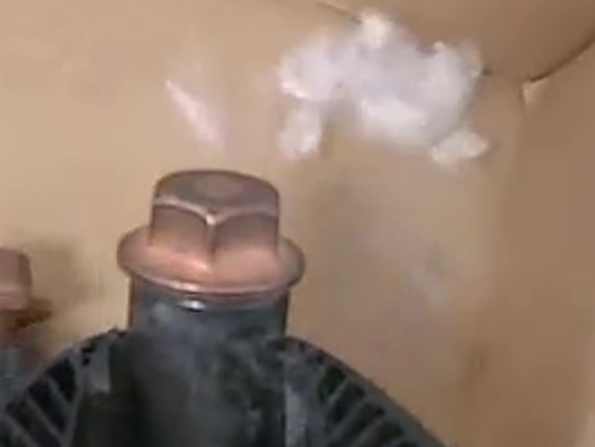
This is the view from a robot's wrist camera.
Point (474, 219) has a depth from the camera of 21.1cm.
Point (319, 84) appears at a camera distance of 20.9cm.
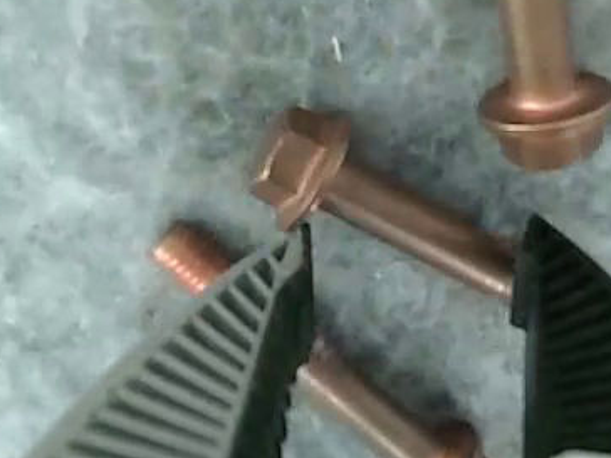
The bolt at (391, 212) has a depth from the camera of 12.4cm.
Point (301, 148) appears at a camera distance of 11.9cm.
